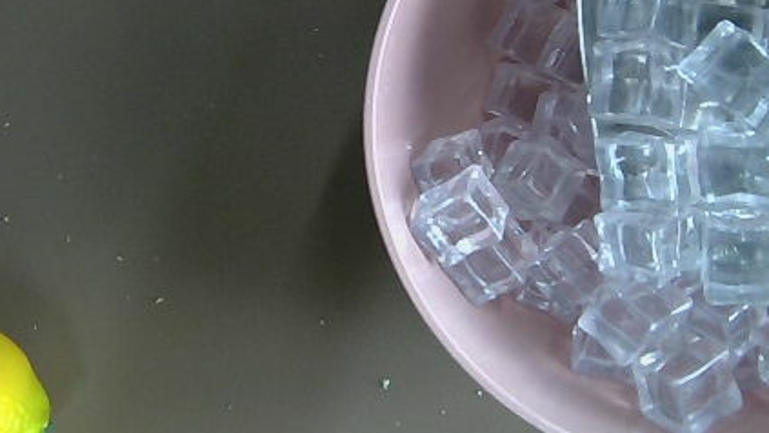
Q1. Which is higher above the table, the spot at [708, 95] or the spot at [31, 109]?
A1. the spot at [708, 95]

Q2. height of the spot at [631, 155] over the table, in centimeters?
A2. approximately 9cm

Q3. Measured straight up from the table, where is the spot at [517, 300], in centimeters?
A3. approximately 5cm

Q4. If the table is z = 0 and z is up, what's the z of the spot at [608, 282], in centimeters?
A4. approximately 8cm

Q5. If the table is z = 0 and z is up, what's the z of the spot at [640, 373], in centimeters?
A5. approximately 8cm

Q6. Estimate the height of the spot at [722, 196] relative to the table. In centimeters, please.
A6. approximately 9cm

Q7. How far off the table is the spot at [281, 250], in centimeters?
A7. approximately 0cm

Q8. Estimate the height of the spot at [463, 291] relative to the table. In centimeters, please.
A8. approximately 6cm

